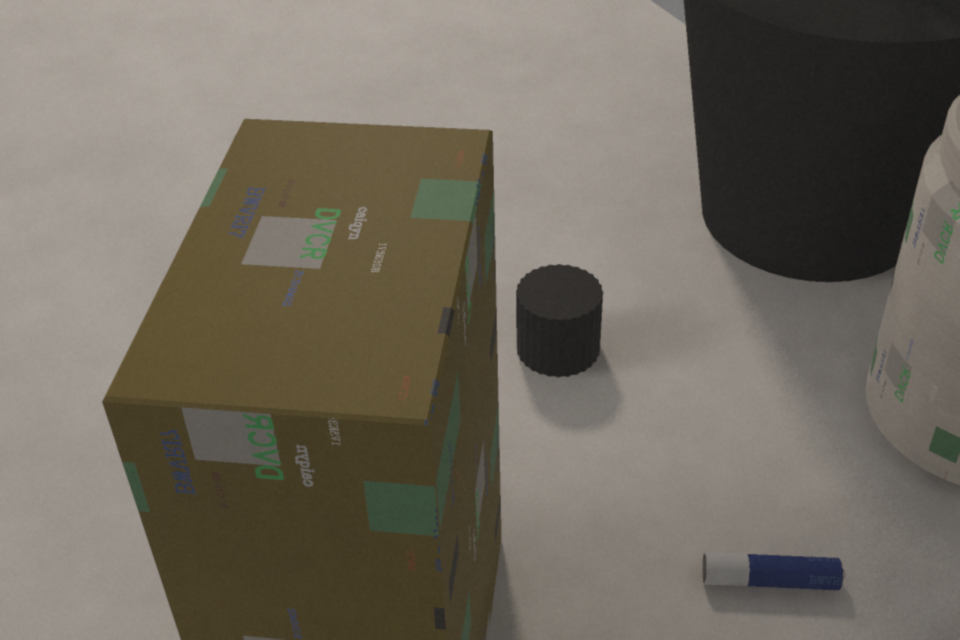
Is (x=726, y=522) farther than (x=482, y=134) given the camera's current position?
Yes

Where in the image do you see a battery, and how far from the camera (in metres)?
(772, 571), 0.390 metres

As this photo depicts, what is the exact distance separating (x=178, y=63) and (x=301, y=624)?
18.14 inches

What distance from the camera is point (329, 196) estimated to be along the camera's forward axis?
0.932 feet

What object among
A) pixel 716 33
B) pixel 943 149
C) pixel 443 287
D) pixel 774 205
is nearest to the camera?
pixel 443 287

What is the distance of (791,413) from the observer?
45.6 cm

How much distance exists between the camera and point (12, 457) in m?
0.449

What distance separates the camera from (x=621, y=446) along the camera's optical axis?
0.445 metres

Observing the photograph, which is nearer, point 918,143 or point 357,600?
point 357,600

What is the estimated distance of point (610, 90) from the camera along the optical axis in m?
0.635

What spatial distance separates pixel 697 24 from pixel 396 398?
0.932 feet

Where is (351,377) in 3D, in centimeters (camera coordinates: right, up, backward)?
(-2.5, -1.1, -23.8)

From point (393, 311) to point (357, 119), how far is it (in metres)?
0.383

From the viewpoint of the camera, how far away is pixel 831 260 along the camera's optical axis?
50.2cm

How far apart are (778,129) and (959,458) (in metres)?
0.138

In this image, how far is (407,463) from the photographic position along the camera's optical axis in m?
0.237

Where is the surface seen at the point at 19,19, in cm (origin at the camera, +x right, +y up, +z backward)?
(-27.2, 17.8, -71.2)

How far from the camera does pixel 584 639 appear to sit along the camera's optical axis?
1.259ft
